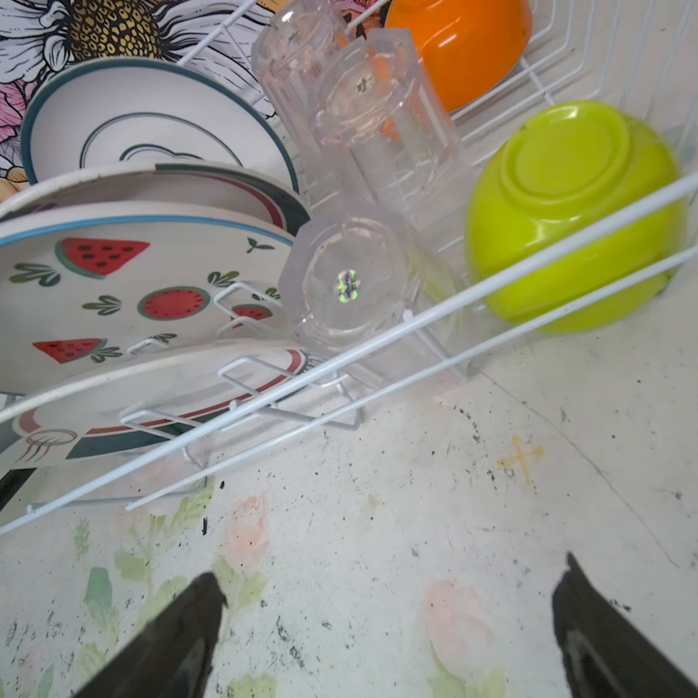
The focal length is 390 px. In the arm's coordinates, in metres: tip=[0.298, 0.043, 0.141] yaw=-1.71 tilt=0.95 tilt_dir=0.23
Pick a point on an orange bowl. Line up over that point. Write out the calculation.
Orange bowl: at (455, 42)
Going straight down, the gripper lands at: (497, 567)
Error right in the picture ≈ 0.019 m (measured parallel to the ground, though from here the point appears left of the landing spot)
Error up in the picture ≈ 0.302 m
Picture right, in the arm's axes = (cos(yaw), sin(yaw)) = (cos(-1.71), sin(-1.71)) = (-0.139, -0.990)
Picture up, in the arm's axes = (-sin(yaw), cos(yaw)) = (0.990, -0.139)
Move = error right × picture right + error up × picture up = 0.019 × (-0.139, -0.990) + 0.302 × (0.990, -0.139) = (0.296, -0.061) m
New position = tip + move = (0.298, 0.043) + (0.296, -0.061) = (0.594, -0.018) m
Distance to move = √(0.296² + (-0.061)²) = 0.302 m
Already lined up (within 0.02 m)? 0.302 ≥ 0.02, so no
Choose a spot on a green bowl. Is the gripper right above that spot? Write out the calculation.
Green bowl: at (564, 211)
Going straight down, the gripper lands at: (497, 567)
Error right in the picture ≈ 0.060 m
Error up in the picture ≈ 0.128 m
Picture right, in the arm's axes = (cos(yaw), sin(yaw)) = (cos(-1.71), sin(-1.71)) = (-0.139, -0.990)
Picture up, in the arm's axes = (-sin(yaw), cos(yaw)) = (0.990, -0.139)
Move = error right × picture right + error up × picture up = 0.060 × (-0.139, -0.990) + 0.128 × (0.990, -0.139) = (0.118, -0.077) m
New position = tip + move = (0.298, 0.043) + (0.118, -0.077) = (0.416, -0.034) m
Distance to move = √(0.118² + (-0.077)²) = 0.141 m
Lined up (within 0.02 m)? 0.141 ≥ 0.02, so no
